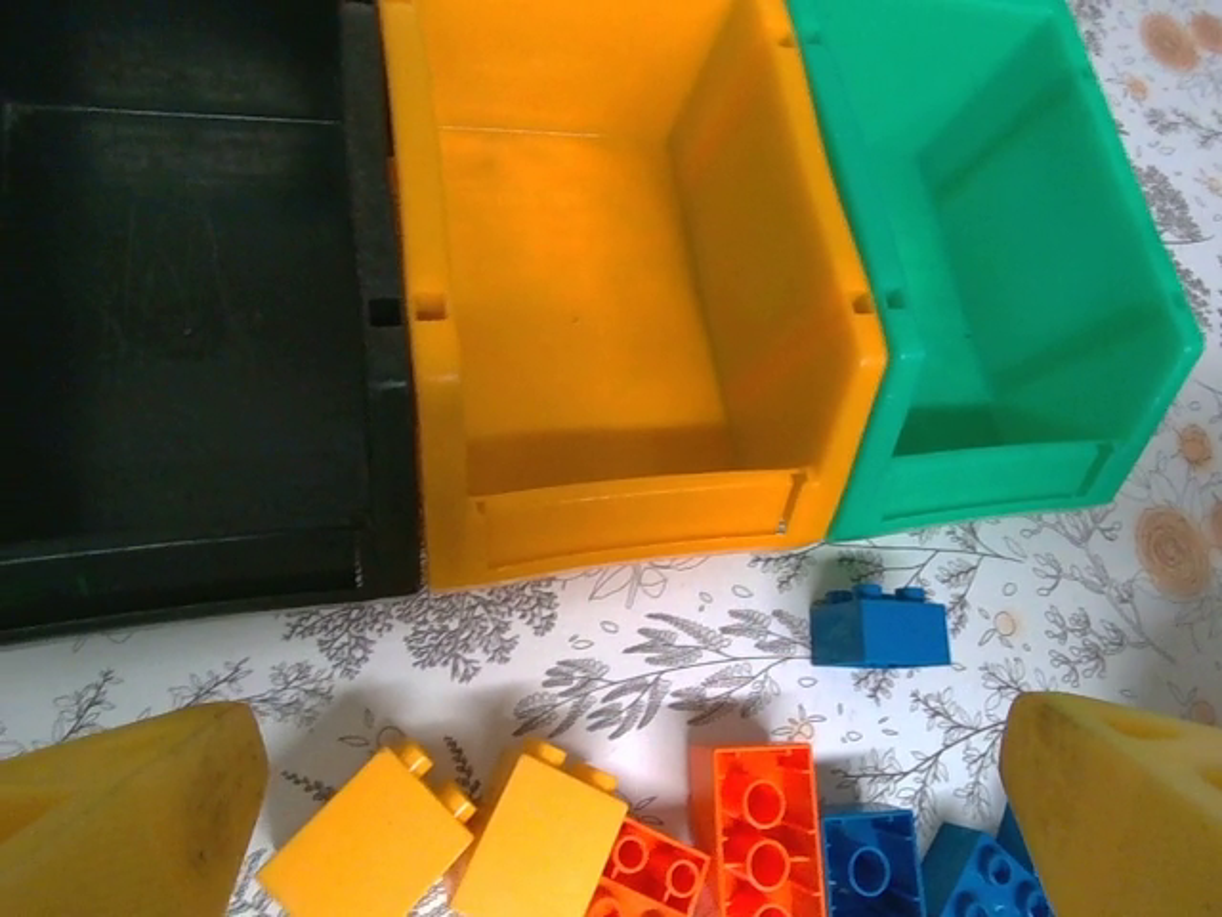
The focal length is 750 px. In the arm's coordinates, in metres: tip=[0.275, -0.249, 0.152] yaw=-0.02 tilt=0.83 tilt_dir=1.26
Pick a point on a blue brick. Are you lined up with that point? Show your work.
Blue brick: pixel (974, 879)
Going straight down, the gripper lands at: (487, 725)
Gap right in the image ~ 0.147 m
Gap up in the image ~ -0.047 m
Image right, in the arm's axes = (cos(yaw), sin(yaw)) = (cos(-0.02), sin(-0.02)) = (1.000, -0.020)
Image up, in the arm's axes = (-sin(yaw), cos(yaw)) = (0.020, 1.000)
Move = gap right * image right + gap up * image up = 0.147 * (1.000, -0.020) + (-0.047) * (0.020, 1.000) = (0.146, -0.050) m
Goal = tip + move = (0.275, -0.249) + (0.146, -0.050) = (0.421, -0.299) m
Length of the move = sqrt(0.146**2 + (-0.050)**2) = 0.154 m
Lined up (within 0.02 m)? 0.154 >= 0.02, so no
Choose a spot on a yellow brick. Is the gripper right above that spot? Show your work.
Yellow brick: pixel (548, 830)
Going straight down, the gripper lands at: (487, 725)
Gap right in the image ~ 0.011 m
Gap up in the image ~ -0.025 m
Image right, in the arm's axes = (cos(yaw), sin(yaw)) = (cos(-0.02), sin(-0.02)) = (1.000, -0.020)
Image up, in the arm's axes = (-sin(yaw), cos(yaw)) = (0.020, 1.000)
Move = gap right * image right + gap up * image up = 0.011 * (1.000, -0.020) + (-0.025) * (0.020, 1.000) = (0.010, -0.025) m
Goal = tip + move = (0.275, -0.249) + (0.010, -0.025) = (0.285, -0.274) m
Length of the move = sqrt(0.010**2 + (-0.025)**2) = 0.027 m
Lined up (within 0.02 m)? 0.027 >= 0.02, so no
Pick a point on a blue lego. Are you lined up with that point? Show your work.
Blue lego: pixel (863, 629)
Going straight down, the gripper lands at: (487, 725)
Gap right in the image ~ 0.107 m
Gap up in the image ~ 0.026 m
Image right, in the arm's axes = (cos(yaw), sin(yaw)) = (cos(-0.02), sin(-0.02)) = (1.000, -0.020)
Image up, in the arm's axes = (-sin(yaw), cos(yaw)) = (0.020, 1.000)
Move = gap right * image right + gap up * image up = 0.107 * (1.000, -0.020) + 0.026 * (0.020, 1.000) = (0.108, 0.024) m
Goal = tip + move = (0.275, -0.249) + (0.108, 0.024) = (0.383, -0.225) m
Length of the move = sqrt(0.108**2 + 0.024**2) = 0.111 m
Lined up (within 0.02 m)? 0.111 >= 0.02, so no
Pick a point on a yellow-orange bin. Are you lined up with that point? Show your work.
Yellow-orange bin: pixel (652, 352)
Going straight down, the gripper lands at: (487, 725)
Gap right in the image ~ 0.051 m
Gap up in the image ~ 0.124 m
Image right, in the arm's axes = (cos(yaw), sin(yaw)) = (cos(-0.02), sin(-0.02)) = (1.000, -0.020)
Image up, in the arm's axes = (-sin(yaw), cos(yaw)) = (0.020, 1.000)
Move = gap right * image right + gap up * image up = 0.051 * (1.000, -0.020) + 0.124 * (0.020, 1.000) = (0.053, 0.123) m
Goal = tip + move = (0.275, -0.249) + (0.053, 0.123) = (0.328, -0.126) m
Length of the move = sqrt(0.053**2 + 0.123**2) = 0.134 m
Lined up (within 0.02 m)? 0.134 >= 0.02, so no
